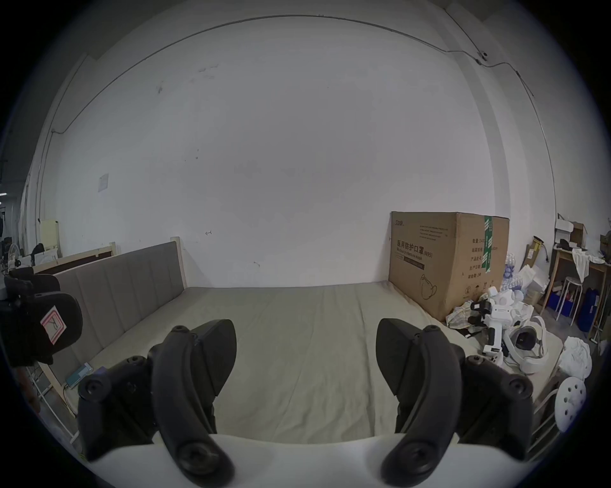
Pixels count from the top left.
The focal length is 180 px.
Roughly how far is the spot at pixel <457, 296> from the spot at pixel <240, 155> in the actual scene? (in centimetres) Tell me briefly.
Approximately 144.7 cm.
Which one is closer up, the spot at pixel <372, 252> or the spot at pixel <457, 296>? Tell me briefly.
Looks like the spot at pixel <457, 296>.
What distance is the spot at pixel <240, 155> from the camera at? (in centimetres) Tell me briefly.
Roughly 104.3 cm.
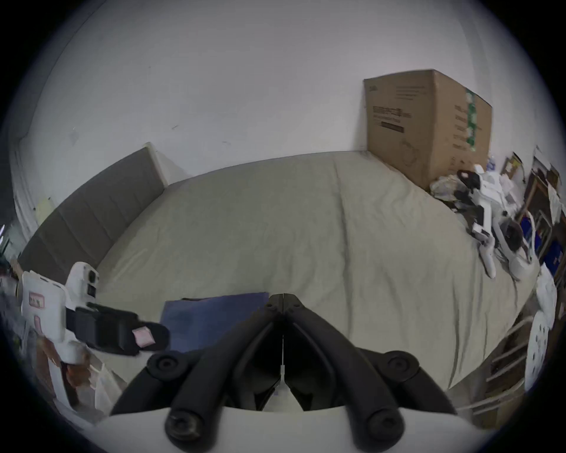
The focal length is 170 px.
Roughly how far is the spot at pixel <376, 321> from the spot at pixel <233, 124> in the actual scene? (in centimetres) Tell me briefly.
Approximately 112.3 cm.
Which one is closer up, the spot at pixel <376, 321> or the spot at pixel <389, 247>? Tell me briefly.
Looks like the spot at pixel <376, 321>.
What distance is the spot at pixel <174, 177> from the camera at? (in centimetres) Tell me briefly.
Roughly 106.3 cm.
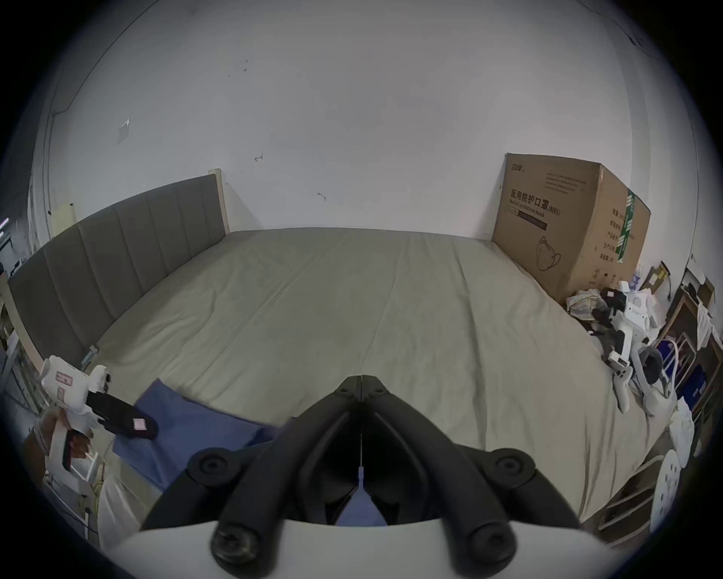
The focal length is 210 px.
Roughly how far is the spot at pixel <219, 232> from the spot at pixel <393, 268> in the actual scene? (in centimetres) Tell me briefly.
Approximately 95.7 cm.
Which one is closer up, the spot at pixel <258, 222> or the spot at pixel <450, 141>? Tell me briefly.
Looks like the spot at pixel <450, 141>.
What distance is the spot at pixel <268, 287> from the camera at? (in centimetres) Tell me briefly.
Roughly 55.6 cm.
